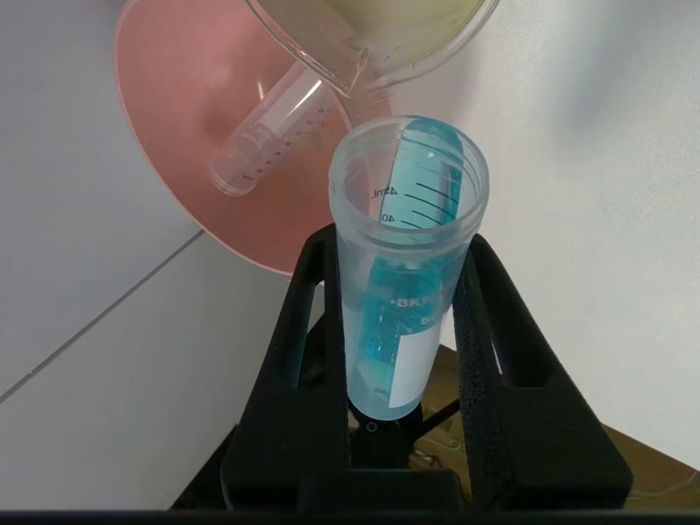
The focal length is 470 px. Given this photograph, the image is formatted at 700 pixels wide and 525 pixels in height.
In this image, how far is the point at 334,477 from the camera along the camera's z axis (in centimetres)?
6.5

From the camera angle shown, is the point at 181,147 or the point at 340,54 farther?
the point at 181,147

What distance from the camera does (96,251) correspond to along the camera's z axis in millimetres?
346

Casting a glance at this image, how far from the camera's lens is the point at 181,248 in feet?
1.396

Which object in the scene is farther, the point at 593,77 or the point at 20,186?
the point at 20,186

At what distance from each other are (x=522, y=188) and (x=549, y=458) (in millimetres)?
203

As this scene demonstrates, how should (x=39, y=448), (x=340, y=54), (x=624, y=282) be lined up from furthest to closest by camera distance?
1. (x=39, y=448)
2. (x=624, y=282)
3. (x=340, y=54)

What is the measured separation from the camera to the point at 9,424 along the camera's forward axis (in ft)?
1.085

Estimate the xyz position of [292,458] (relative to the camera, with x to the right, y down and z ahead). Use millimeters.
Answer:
(-8, 29, 69)

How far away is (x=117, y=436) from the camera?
438 millimetres

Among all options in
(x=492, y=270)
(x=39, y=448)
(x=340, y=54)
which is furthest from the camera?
(x=39, y=448)

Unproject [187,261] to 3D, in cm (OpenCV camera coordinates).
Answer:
(-15.1, -0.1, 44.1)

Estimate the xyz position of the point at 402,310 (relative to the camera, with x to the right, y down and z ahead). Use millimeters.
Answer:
(13, 11, 112)

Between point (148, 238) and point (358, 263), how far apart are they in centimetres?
32.8

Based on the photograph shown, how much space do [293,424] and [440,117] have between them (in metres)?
0.210

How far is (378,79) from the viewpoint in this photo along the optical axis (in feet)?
0.412

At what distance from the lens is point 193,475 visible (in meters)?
0.597

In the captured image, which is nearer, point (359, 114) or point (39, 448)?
point (359, 114)

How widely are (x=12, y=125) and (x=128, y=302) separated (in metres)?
0.171

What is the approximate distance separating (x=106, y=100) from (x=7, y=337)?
16.8 centimetres

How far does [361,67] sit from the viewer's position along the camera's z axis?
0.133 m

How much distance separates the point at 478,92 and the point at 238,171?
0.133 metres

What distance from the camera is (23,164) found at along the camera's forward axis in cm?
27.6
